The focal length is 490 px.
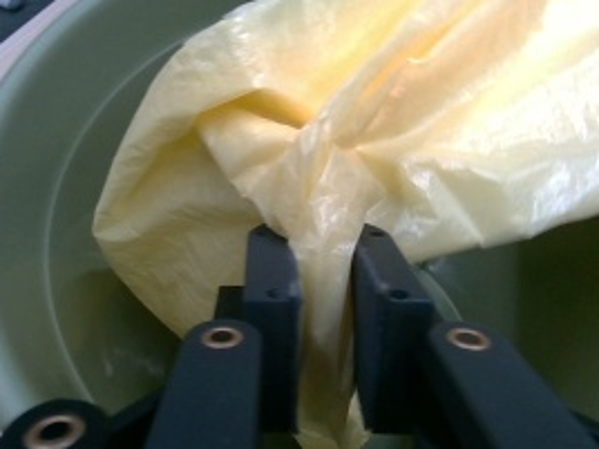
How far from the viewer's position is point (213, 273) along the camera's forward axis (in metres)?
0.14

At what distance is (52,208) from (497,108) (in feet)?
0.45

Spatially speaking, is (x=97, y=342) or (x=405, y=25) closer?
(x=405, y=25)

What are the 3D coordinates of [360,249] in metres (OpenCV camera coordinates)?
(0.011, 0.005, 0.091)

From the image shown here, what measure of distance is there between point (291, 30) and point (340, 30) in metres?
0.01

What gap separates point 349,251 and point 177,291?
0.07 meters

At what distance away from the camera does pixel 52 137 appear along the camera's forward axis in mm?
158

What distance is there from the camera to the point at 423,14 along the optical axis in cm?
10.8

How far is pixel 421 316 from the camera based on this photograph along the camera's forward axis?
7.6 centimetres

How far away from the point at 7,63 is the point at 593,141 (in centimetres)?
50.4

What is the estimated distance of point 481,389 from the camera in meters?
0.06

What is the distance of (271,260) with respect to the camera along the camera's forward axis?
0.09 m

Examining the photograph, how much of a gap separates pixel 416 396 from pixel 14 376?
7.6cm

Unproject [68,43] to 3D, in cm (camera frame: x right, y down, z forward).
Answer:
(-7.8, -6.1, 15.9)

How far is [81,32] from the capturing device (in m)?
0.16

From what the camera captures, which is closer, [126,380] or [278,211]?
[278,211]

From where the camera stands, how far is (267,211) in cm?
9.7

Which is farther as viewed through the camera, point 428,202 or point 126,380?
point 126,380

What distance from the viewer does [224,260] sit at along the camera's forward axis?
0.13 meters

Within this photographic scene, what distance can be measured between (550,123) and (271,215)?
5.9 cm

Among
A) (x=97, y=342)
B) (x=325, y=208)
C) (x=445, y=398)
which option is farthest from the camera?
(x=97, y=342)

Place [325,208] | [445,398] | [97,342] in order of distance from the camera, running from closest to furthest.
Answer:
[445,398], [325,208], [97,342]

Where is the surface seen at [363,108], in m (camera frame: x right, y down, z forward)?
(0.013, -0.024, 0.101)
